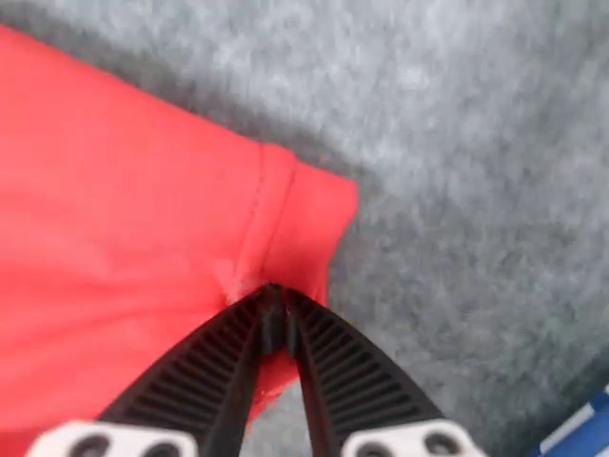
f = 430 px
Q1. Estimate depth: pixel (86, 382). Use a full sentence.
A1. Pixel (86, 382) has a depth from the camera of 0.119m.

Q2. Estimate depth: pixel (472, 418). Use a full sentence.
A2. Pixel (472, 418) has a depth from the camera of 0.144m.

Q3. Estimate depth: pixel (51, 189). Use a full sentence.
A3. Pixel (51, 189) has a depth from the camera of 0.102m.

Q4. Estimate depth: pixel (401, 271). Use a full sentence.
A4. Pixel (401, 271) has a depth from the camera of 0.126m.

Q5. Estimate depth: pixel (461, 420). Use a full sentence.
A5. Pixel (461, 420) has a depth from the camera of 0.143m.

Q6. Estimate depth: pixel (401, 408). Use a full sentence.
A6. Pixel (401, 408) has a depth from the camera of 0.084m.

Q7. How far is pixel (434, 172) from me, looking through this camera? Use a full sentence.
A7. Pixel (434, 172) has a depth from the camera of 0.119m.

